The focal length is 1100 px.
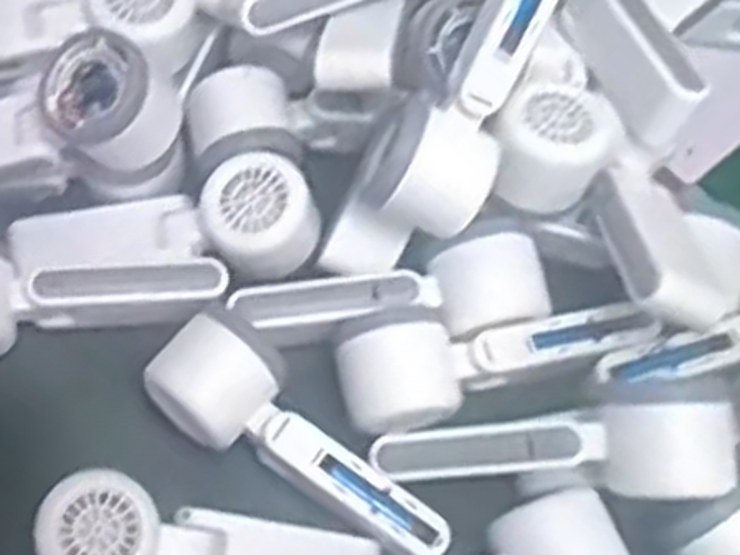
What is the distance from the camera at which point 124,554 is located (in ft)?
1.619

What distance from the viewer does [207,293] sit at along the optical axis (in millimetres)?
566

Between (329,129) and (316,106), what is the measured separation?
26 millimetres

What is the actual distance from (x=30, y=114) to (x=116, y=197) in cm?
6.6

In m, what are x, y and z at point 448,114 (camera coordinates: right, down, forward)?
(0.038, -0.080, 0.550)

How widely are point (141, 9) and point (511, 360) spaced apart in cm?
26.4

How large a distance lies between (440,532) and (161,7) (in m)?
0.300

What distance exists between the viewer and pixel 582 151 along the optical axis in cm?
56.5

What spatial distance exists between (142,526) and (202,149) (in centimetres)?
20.7

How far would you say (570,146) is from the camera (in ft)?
1.850

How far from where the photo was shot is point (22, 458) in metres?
0.553

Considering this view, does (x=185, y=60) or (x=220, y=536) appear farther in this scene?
(x=185, y=60)

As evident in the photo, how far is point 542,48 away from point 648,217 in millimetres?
109

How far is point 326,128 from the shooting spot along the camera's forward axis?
629mm

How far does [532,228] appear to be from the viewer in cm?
60.2

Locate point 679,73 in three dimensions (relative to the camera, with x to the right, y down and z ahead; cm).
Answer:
(15.4, -10.3, 57.7)

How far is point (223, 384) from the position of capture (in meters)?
0.544

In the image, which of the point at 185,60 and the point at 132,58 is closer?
the point at 132,58

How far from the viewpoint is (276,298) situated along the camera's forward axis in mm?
569

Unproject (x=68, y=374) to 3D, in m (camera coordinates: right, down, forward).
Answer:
(-0.158, 0.051, 0.564)
